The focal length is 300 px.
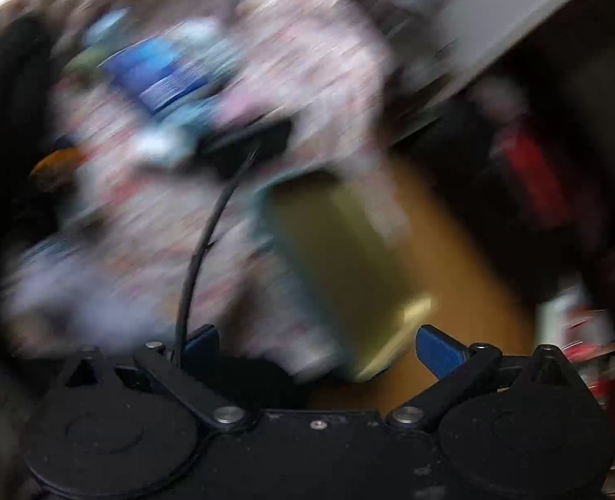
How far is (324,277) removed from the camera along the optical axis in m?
0.460

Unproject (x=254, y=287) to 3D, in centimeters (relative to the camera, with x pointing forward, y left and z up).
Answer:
(42.4, 7.4, -5.3)

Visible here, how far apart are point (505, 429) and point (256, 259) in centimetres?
39.0

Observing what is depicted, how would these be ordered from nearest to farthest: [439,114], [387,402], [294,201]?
[294,201]
[387,402]
[439,114]

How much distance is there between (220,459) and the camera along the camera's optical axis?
4.4 centimetres

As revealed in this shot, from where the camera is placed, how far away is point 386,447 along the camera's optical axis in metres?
0.047

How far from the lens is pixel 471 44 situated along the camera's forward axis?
0.931 m

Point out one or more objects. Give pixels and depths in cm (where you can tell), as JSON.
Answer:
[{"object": "open gold-lined tin", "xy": [344, 253], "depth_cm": 49.2}, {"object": "black cable", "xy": [206, 237]}]

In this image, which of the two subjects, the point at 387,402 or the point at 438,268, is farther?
the point at 438,268

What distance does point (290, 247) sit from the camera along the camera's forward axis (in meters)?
0.443

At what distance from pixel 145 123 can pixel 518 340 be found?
174.2 centimetres

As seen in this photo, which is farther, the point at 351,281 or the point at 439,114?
the point at 439,114

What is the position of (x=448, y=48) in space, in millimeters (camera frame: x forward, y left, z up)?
(1002, -594, 870)

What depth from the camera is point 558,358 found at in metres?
0.065

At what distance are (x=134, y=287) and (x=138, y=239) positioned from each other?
2.34 inches

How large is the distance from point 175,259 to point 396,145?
107.1 cm

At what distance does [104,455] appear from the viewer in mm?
36

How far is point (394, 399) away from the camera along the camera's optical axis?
0.843 metres
